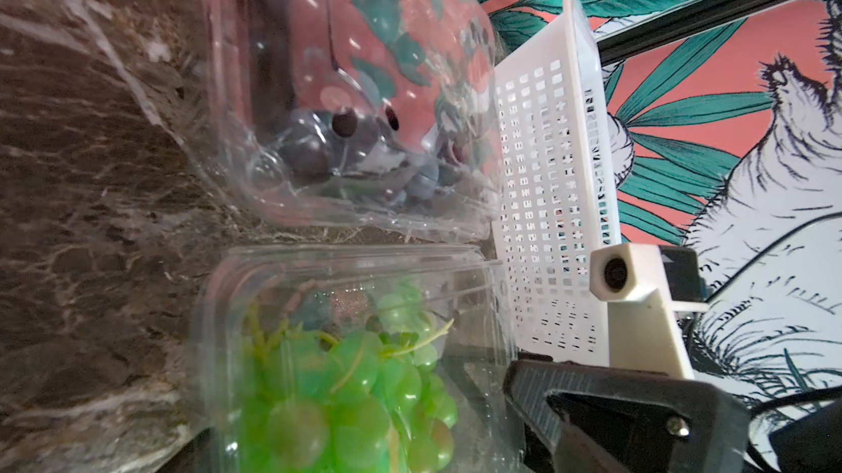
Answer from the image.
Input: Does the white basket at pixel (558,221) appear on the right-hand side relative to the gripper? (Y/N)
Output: Y
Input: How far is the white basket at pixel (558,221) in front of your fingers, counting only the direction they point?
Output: Roughly 0.225 m.
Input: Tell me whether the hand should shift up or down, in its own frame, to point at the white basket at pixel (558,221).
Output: Down.
